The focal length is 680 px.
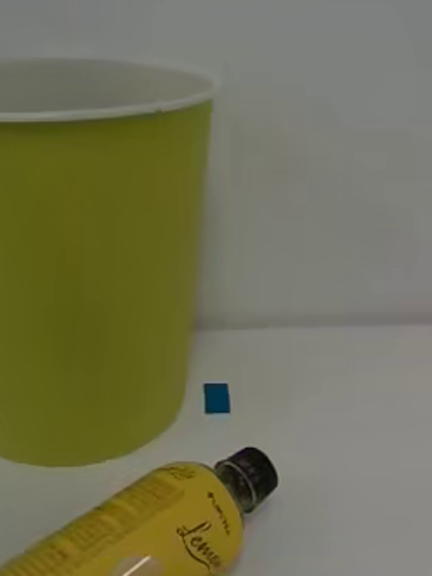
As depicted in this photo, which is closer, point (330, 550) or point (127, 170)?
point (127, 170)

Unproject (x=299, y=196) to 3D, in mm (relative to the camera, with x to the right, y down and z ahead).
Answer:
(68, -74, 554)

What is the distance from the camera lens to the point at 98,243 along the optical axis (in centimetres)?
36.2

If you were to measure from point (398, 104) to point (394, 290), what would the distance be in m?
0.166

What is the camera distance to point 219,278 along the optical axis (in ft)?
1.913

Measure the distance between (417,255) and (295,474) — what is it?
0.807 ft

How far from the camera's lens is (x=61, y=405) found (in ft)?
1.369

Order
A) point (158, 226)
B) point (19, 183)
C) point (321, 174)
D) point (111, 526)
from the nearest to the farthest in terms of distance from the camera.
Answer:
1. point (111, 526)
2. point (19, 183)
3. point (158, 226)
4. point (321, 174)

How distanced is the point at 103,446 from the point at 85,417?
0.029 metres

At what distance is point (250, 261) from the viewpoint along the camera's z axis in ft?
1.898

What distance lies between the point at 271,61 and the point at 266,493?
0.306 metres

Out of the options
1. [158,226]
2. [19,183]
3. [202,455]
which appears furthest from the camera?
[202,455]

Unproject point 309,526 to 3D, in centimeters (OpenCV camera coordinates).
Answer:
(5.5, 14.1, 39.7)

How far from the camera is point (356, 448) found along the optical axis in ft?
1.511

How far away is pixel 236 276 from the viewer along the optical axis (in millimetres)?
585

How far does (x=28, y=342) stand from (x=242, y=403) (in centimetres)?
18.0

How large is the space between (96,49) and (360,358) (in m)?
0.316

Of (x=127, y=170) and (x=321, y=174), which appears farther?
(x=321, y=174)

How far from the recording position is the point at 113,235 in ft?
1.192

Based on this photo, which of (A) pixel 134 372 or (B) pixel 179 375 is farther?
(B) pixel 179 375

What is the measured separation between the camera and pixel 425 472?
440 mm

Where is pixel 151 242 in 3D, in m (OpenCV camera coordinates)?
(-0.036, -0.026, 0.382)

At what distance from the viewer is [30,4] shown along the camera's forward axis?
1.532 ft
